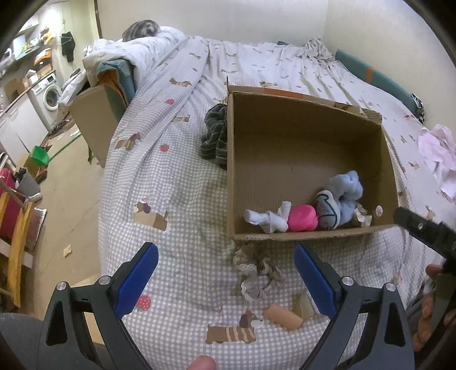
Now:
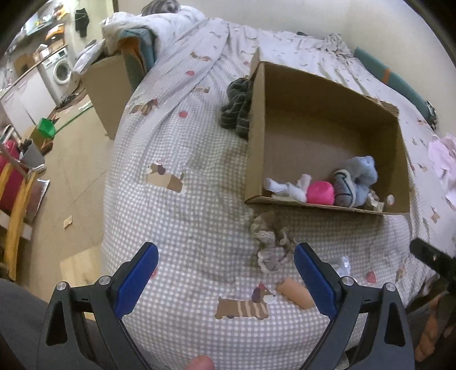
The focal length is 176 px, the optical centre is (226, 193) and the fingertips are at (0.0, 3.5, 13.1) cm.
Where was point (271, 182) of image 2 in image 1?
[251, 214]
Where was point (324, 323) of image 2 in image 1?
[312, 341]
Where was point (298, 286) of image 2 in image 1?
[284, 310]
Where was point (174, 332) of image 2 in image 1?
[171, 357]
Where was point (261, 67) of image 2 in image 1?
[230, 98]
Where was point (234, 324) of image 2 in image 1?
[223, 348]
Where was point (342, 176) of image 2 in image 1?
[324, 198]
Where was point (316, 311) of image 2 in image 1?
[304, 331]
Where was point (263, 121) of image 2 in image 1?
[233, 156]
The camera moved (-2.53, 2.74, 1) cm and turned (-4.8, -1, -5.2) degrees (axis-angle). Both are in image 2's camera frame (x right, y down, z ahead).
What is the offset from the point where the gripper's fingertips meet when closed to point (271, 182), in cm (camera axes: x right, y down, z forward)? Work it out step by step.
In image 1: (251, 214)
Lens distortion: small
Without the rotation = (251, 214) rotated by (4.8, 1, 5.2) degrees = (253, 202)
Disparity in y = 202 - 182 = 20 px
Pixels from centre = 202 - 193 = 9 px
Depth = (focal length * move down - pixels from centre * move ahead) / disparity = (176 * 2.74 - 9 * 1) / 20 = (482.24 - 9) / 20 = 473.24 / 20 = 23.7 cm
Right of the camera ~ 6.3 cm
Down from the camera ~ -1.5 cm
Offset = (right, down, depth) - fingertips = (6.3, -1.5, 23.7) - (0.0, 3.5, 13.1) = (6.3, -5.0, 10.6) cm
If I closed now, would that point be between the fingertips? no
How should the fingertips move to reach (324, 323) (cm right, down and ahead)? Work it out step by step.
In image 1: (312, 341)
Lens distortion: too large to triangulate
Depth by eye ~ 15.2 cm
Right of the camera ~ 12.6 cm
Down from the camera ~ 16.6 cm
Offset = (right, down, depth) - fingertips = (12.6, 16.6, 15.2) - (0.0, 3.5, 13.1) = (12.6, 13.1, 2.1) cm
If I closed now, would that point be between the fingertips? no
